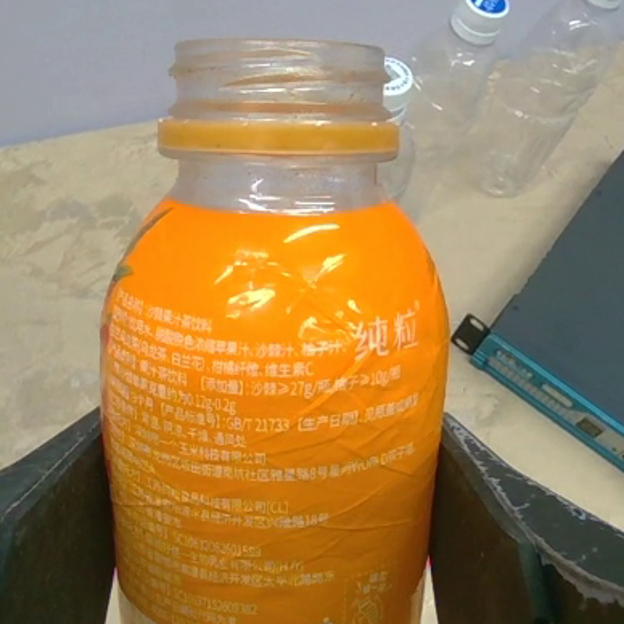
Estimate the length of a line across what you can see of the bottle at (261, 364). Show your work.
True size ≈ 5.6 cm
Endpoints: (100, 364), (446, 364)
Apparent size = 446 - 100 = 346 px
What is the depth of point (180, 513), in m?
0.107
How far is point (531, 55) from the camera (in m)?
0.521
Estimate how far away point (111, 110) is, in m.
0.593
